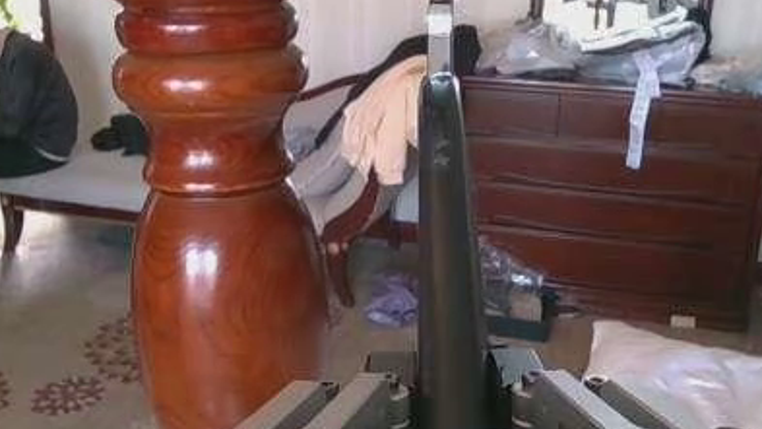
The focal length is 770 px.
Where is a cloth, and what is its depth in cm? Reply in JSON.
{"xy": [35, 98], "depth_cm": 312.9}
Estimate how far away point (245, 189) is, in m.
0.30
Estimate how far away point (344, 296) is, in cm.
297.0
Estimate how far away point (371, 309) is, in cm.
288.1
